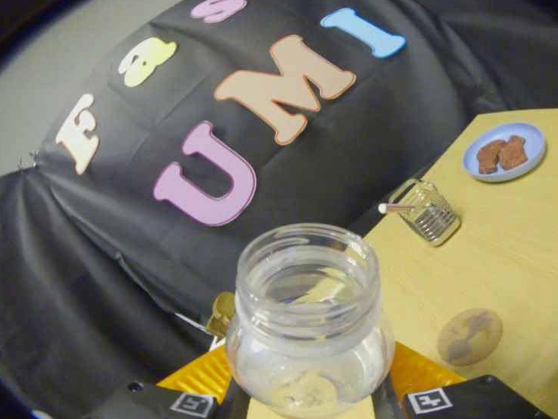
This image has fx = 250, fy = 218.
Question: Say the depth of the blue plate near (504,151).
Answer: 34.8 centimetres

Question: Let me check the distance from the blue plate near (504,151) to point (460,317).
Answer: 40.7 centimetres

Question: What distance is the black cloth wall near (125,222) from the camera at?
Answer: 77.1 centimetres

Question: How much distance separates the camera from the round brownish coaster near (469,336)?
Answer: 18.8 centimetres

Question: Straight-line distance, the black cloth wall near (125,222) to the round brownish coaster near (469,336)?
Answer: 97.1 centimetres

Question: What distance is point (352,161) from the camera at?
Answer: 69.1 centimetres

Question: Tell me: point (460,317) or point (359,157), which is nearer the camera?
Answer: Point (460,317)

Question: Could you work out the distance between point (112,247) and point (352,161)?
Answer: 89.8 centimetres

